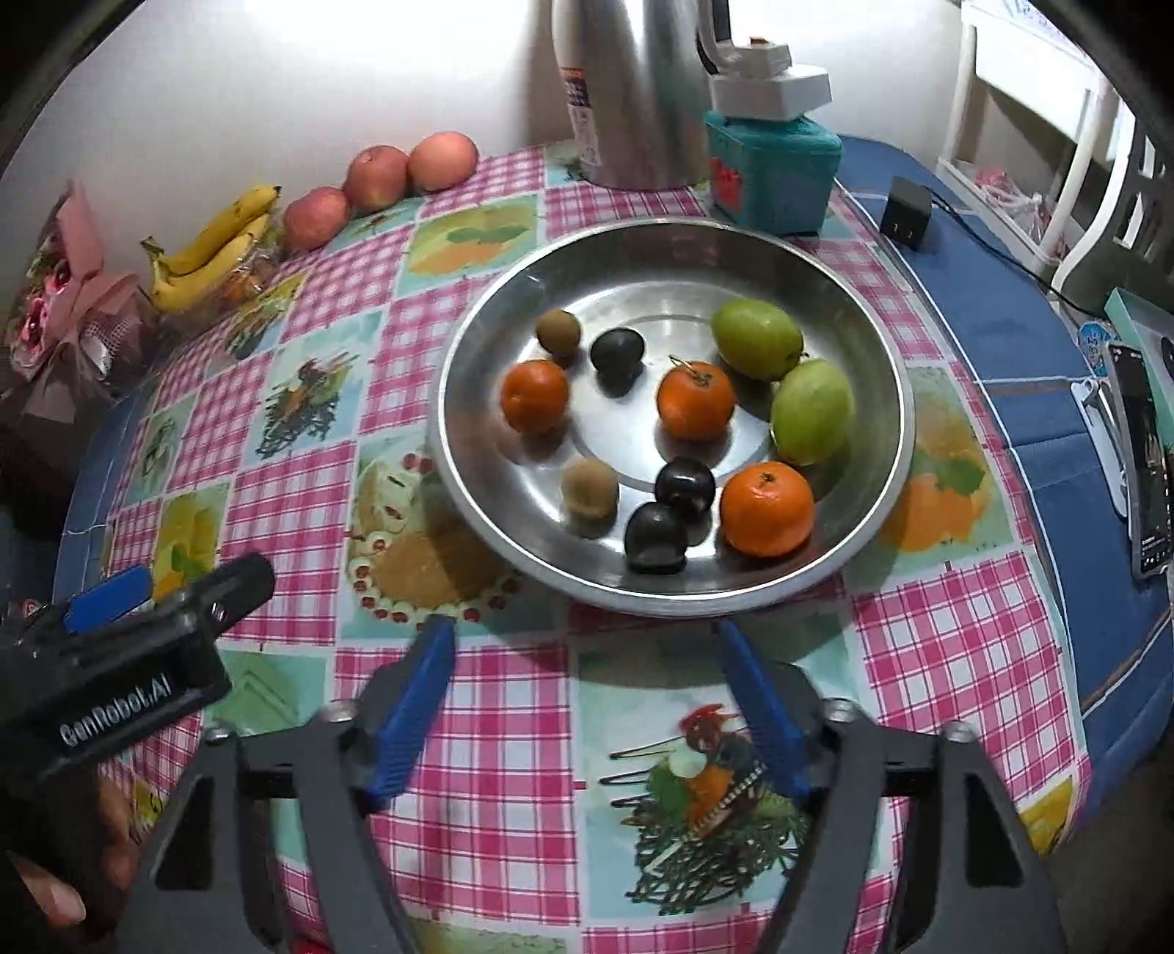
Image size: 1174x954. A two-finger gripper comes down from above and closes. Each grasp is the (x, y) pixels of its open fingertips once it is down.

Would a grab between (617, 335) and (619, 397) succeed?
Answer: Yes

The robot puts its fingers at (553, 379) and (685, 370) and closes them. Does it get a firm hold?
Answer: No

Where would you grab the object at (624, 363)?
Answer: [[606, 393], [649, 343]]

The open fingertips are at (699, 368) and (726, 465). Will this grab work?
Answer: Yes

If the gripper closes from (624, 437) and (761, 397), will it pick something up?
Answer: Yes

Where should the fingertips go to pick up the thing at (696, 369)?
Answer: [[635, 409], [754, 422]]

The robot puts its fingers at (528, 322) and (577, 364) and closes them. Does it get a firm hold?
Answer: No

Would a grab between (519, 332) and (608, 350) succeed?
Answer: No

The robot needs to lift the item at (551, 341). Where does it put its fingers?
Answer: [[516, 359], [608, 324]]

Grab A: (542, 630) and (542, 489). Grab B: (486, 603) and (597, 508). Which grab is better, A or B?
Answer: B

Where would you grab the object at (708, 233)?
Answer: [[679, 450], [804, 611]]

